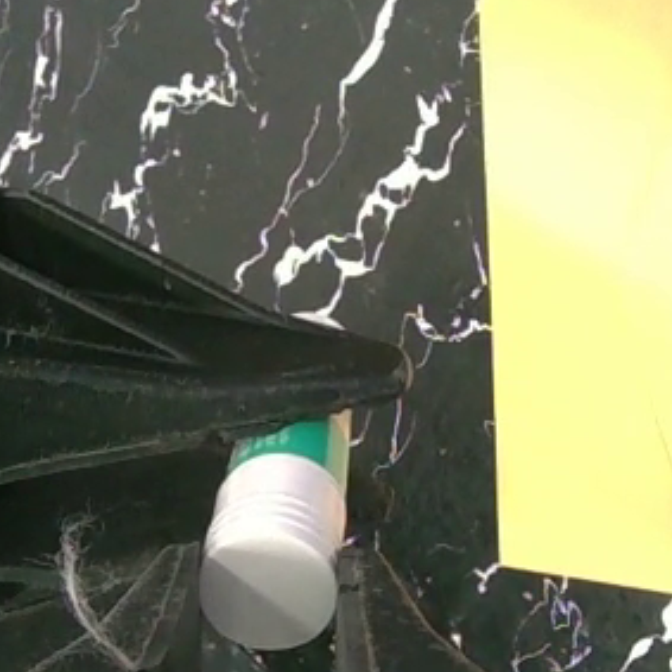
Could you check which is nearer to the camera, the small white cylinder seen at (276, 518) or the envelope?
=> the small white cylinder
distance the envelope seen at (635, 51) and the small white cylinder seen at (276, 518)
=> 273 mm
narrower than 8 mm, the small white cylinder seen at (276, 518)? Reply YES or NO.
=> NO
